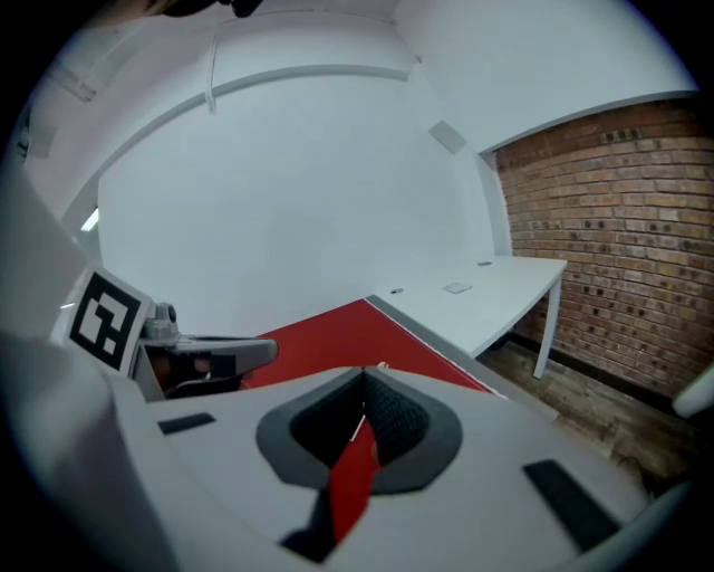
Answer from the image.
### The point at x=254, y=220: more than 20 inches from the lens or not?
yes

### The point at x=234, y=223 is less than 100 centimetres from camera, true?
yes

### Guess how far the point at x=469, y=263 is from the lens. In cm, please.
Estimated at 91.7 centimetres.

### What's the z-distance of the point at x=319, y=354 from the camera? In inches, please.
About 19.2 inches from the camera.

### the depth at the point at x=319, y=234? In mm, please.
The depth is 774 millimetres.

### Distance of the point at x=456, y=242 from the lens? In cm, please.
It's 100.2 centimetres away.

